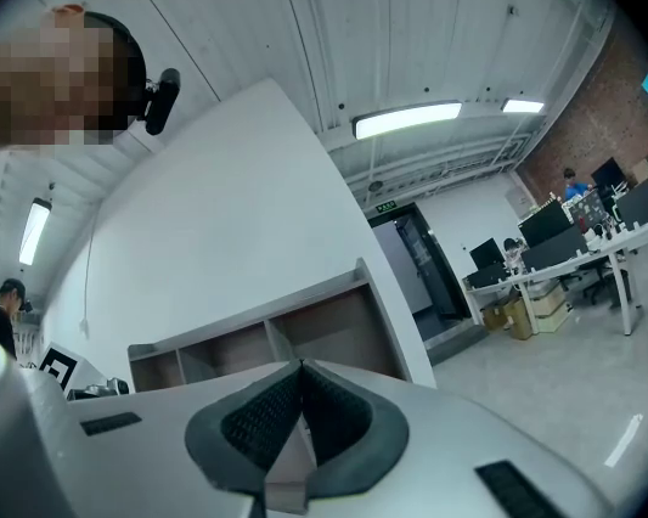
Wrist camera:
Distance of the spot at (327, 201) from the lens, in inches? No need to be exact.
25 in.
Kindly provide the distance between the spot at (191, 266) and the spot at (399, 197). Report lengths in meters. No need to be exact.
3.45 m.
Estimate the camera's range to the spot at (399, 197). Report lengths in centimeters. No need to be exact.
325 cm.
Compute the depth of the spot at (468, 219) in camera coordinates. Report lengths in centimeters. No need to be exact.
325 cm.
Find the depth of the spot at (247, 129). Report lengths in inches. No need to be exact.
33 in.
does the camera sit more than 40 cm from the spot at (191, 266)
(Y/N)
Y.
